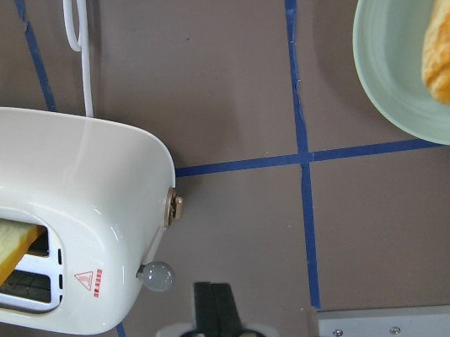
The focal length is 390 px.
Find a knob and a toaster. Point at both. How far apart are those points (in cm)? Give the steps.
Knob: at (159, 275), depth: about 28.0 cm
Toaster: at (53, 183), depth: about 26.7 cm
Difference in the image plane: about 9.8 cm
Depth difference = 28.0 - 26.7 = 1.3 cm
Straight-line distance = sqrt(difference in the image plane^2 + depth difference^2) = sqrt(9.8^2 + 1.3^2) = 9.9 cm
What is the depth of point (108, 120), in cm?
39.7
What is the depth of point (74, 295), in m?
0.28
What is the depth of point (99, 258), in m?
0.26
